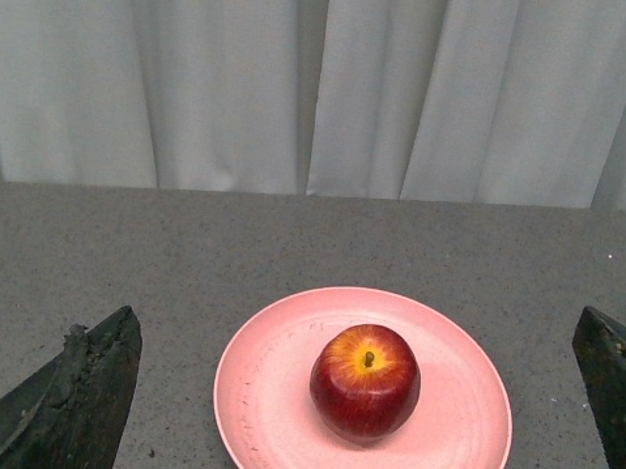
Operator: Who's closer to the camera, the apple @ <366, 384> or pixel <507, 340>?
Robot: apple @ <366, 384>
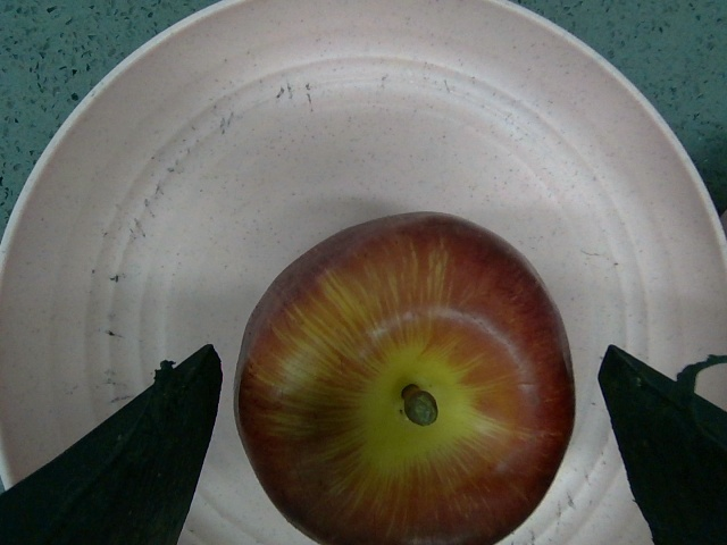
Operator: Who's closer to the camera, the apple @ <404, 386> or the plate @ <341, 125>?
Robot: apple
